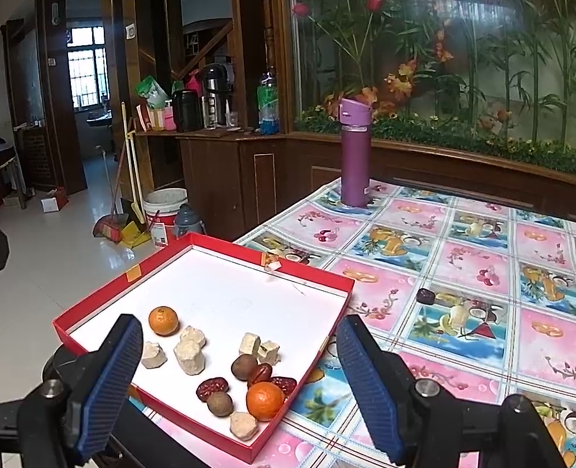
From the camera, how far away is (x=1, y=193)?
2.967 meters

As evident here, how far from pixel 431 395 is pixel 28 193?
4.301 m

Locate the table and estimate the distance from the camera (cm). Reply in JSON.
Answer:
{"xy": [495, 298], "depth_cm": 41.6}

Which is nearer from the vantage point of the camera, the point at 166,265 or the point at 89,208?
the point at 166,265

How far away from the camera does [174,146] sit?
2232 millimetres

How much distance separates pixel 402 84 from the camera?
4.385ft

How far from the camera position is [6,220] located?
8.370 ft

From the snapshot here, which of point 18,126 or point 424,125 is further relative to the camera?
point 18,126

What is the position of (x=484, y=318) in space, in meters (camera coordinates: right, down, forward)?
(0.257, 0.107, 0.384)

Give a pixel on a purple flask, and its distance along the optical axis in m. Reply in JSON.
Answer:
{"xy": [355, 152], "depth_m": 0.681}

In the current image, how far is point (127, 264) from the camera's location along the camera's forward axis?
6.271 ft

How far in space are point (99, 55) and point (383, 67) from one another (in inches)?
210.35

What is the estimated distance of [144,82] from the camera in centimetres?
180.9

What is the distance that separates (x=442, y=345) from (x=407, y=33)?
137.2 cm

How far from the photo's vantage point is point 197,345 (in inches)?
12.11

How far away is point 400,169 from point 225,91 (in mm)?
1113

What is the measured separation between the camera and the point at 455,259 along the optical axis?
515mm

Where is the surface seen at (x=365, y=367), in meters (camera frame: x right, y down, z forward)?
(0.024, 0.039, 0.094)

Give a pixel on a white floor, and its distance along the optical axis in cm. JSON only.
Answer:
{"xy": [244, 292], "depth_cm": 43.2}
